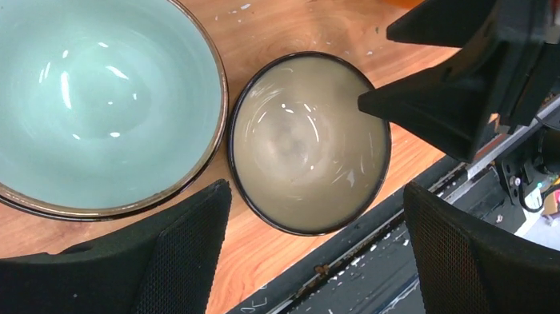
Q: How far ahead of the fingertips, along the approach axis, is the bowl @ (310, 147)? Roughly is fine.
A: 10 cm more.
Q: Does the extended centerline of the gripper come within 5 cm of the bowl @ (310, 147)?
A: no
